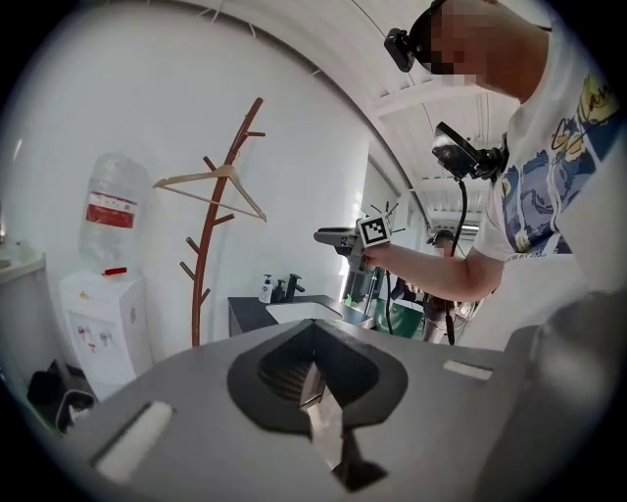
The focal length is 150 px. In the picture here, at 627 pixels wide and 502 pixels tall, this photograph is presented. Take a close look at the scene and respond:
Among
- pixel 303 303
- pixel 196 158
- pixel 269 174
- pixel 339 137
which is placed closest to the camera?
pixel 196 158

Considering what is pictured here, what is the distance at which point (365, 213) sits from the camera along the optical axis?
187.2 centimetres

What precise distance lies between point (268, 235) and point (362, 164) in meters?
1.273

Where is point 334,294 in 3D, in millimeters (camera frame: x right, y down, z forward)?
(200, 432, 1350)

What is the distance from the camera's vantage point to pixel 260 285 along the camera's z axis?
88.9 cm

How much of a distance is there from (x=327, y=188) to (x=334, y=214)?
21.9 centimetres

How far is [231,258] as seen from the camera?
2.510 feet

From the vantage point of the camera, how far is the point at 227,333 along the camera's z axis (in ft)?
2.542

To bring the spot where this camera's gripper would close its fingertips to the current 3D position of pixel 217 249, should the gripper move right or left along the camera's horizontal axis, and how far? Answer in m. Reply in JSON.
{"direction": "left", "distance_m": 0.518}

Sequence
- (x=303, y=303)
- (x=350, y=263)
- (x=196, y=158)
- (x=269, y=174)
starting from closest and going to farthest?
1. (x=350, y=263)
2. (x=196, y=158)
3. (x=269, y=174)
4. (x=303, y=303)

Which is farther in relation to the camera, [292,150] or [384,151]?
[384,151]

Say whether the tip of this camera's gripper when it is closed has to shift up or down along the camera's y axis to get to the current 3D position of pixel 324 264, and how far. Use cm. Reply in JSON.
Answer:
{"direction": "down", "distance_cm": 7.5}

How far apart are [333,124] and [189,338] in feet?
6.359

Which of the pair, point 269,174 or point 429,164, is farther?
point 429,164

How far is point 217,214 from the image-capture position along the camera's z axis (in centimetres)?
69.0

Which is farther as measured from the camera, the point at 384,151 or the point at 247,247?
the point at 384,151

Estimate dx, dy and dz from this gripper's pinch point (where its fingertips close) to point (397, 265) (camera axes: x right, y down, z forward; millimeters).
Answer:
(193, -14, 215)

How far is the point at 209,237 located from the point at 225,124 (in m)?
0.696

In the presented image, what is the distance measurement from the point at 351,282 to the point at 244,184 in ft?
5.124

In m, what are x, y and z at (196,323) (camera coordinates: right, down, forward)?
(-0.454, 0.289, 0.452)

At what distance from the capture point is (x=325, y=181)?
3.677 ft

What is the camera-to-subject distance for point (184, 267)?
0.449 meters

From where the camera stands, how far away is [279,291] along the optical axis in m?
0.898

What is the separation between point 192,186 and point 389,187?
2629mm

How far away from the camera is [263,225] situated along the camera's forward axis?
2.815 feet

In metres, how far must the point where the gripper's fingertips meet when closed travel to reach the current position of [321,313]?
0.840

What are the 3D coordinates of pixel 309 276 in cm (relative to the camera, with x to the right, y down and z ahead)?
(-3.2, 21.0, 113.0)
